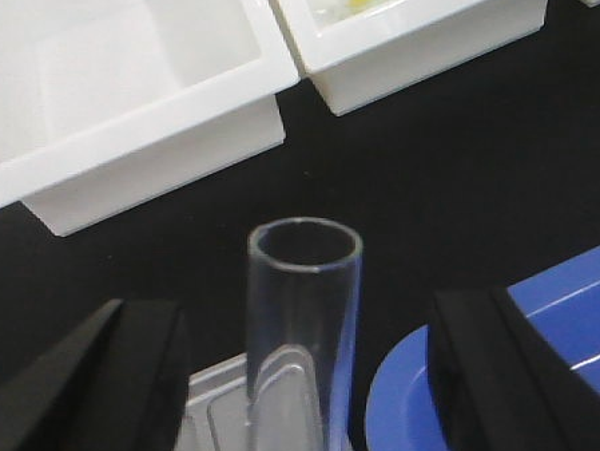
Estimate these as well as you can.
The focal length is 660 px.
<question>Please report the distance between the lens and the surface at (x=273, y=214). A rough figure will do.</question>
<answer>approx. 33 cm</answer>
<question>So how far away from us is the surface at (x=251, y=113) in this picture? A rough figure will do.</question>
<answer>approx. 33 cm</answer>
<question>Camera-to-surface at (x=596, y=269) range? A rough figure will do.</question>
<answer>approx. 24 cm</answer>
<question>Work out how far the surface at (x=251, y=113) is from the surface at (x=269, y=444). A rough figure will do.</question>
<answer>approx. 22 cm</answer>
